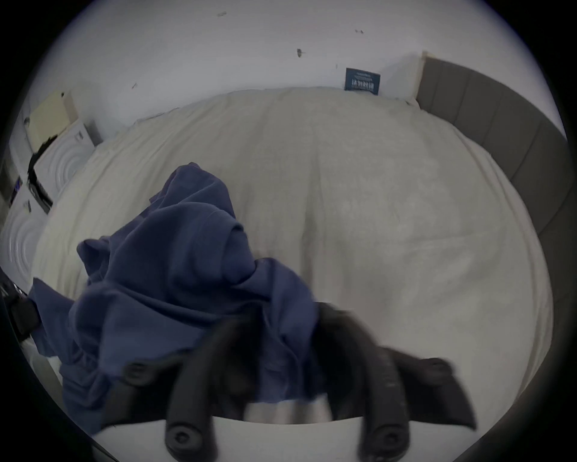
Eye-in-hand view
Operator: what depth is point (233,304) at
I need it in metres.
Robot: 0.108 m
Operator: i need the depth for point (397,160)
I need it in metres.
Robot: 0.201 m
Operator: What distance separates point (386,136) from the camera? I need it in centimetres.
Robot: 24.3 cm
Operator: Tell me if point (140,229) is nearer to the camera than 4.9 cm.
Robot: no
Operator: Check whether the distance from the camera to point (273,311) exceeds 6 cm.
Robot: yes
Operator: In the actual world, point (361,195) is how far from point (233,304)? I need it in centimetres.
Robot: 15.7 cm
